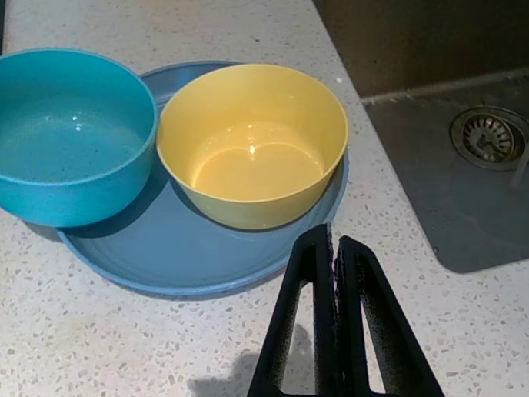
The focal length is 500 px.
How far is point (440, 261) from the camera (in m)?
0.324
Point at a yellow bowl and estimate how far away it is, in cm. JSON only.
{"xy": [253, 121], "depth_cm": 36.2}
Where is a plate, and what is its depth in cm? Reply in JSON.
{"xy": [161, 250], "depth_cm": 32.1}
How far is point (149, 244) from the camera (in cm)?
32.4
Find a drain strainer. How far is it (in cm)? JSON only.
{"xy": [489, 128], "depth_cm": 66.3}
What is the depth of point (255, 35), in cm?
44.7
